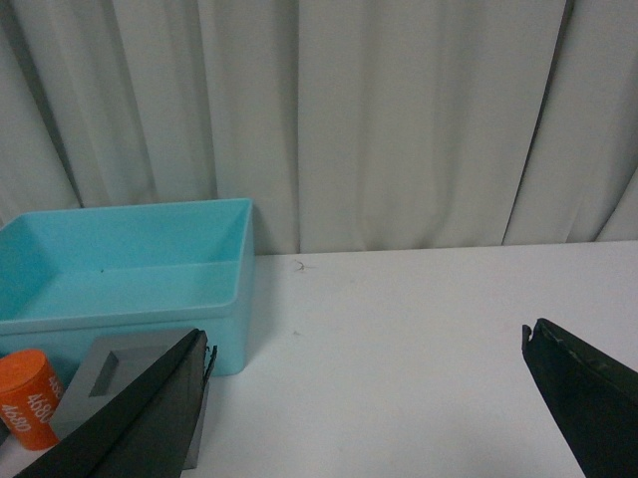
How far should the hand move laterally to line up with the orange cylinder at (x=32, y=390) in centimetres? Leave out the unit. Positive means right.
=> -24.5
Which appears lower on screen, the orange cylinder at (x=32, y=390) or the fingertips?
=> the orange cylinder at (x=32, y=390)
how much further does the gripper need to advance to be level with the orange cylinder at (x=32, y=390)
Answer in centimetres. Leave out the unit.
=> 14.2
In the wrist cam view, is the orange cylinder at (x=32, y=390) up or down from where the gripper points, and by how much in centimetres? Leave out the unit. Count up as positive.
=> -19.7
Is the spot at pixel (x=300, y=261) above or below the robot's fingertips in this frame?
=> above
